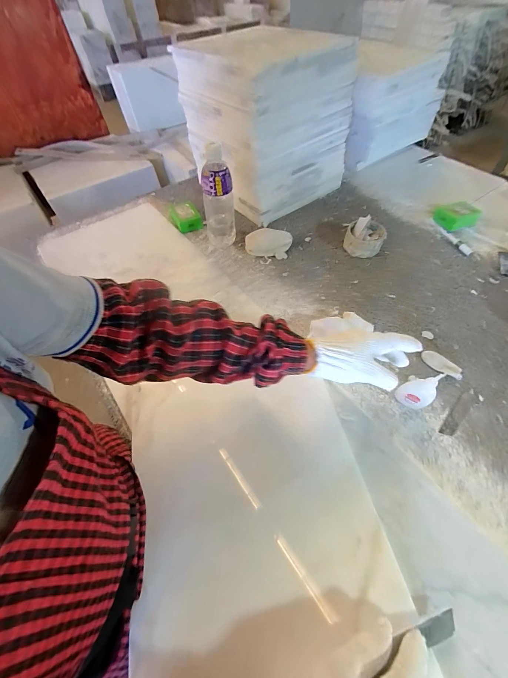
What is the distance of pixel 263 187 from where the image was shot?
0.66m

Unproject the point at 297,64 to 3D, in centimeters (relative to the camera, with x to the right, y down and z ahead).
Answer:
(8.4, -52.6, 52.5)

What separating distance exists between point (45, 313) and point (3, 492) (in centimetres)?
12.5

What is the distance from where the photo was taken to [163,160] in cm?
177.5

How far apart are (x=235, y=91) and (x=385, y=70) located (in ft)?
1.17

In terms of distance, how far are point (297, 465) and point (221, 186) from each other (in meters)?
0.54

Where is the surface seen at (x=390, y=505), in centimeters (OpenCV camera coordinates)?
(17.5, 21.3, 35.1)

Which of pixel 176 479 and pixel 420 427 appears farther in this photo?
pixel 420 427

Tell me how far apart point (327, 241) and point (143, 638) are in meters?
0.73

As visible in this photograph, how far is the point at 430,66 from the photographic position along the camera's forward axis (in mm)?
672

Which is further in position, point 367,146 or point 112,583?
point 367,146

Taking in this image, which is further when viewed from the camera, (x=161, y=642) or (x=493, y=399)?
(x=493, y=399)

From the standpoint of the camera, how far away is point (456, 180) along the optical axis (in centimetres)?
84.6

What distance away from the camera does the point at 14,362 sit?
223mm

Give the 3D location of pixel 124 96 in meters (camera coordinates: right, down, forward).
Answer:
(-0.939, -1.758, 1.983)

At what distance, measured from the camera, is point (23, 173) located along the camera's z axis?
5.593ft

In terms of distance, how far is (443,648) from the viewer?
0.921ft

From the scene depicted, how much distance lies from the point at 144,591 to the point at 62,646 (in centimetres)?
13.5

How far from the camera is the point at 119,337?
0.26 metres

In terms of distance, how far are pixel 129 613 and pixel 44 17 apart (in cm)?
288.3

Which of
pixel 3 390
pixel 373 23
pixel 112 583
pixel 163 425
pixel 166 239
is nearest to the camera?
pixel 3 390

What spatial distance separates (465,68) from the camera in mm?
1763

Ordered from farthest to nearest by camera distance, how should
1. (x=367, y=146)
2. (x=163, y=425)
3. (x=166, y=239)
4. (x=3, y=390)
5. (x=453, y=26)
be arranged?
(x=453, y=26), (x=367, y=146), (x=166, y=239), (x=163, y=425), (x=3, y=390)
